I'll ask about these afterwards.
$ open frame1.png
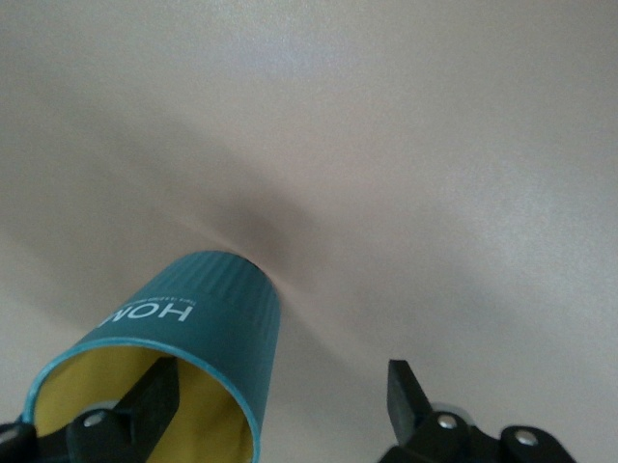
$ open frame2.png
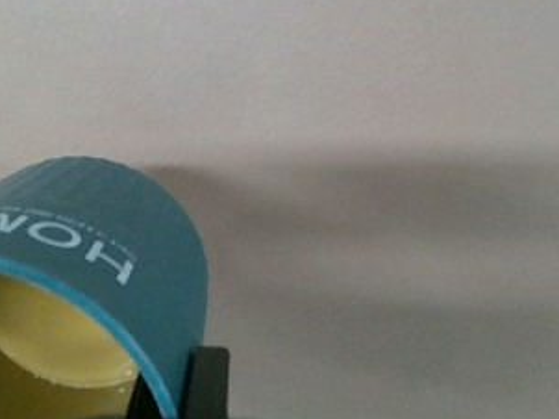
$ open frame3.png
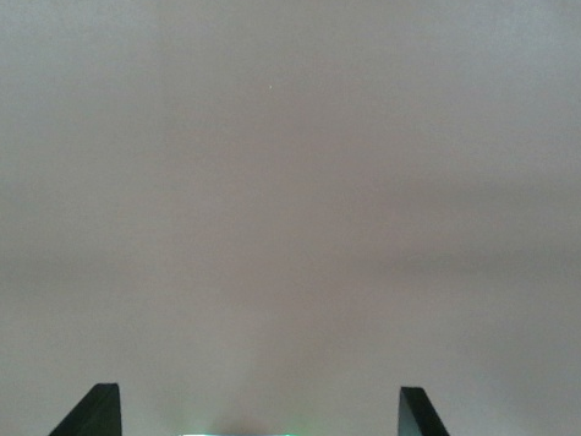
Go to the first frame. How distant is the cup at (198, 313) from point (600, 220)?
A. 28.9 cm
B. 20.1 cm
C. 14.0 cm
B
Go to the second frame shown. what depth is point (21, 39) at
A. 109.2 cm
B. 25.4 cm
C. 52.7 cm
B
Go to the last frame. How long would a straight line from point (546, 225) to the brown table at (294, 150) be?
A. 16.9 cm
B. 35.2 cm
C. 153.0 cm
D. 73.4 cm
B
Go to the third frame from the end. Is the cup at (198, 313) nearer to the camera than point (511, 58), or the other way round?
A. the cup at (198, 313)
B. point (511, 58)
A
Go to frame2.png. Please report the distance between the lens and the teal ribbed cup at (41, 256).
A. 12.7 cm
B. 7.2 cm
A
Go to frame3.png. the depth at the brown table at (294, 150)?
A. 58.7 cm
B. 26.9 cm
A
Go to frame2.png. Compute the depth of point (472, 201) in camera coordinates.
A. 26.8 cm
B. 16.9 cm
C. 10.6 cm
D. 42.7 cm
A
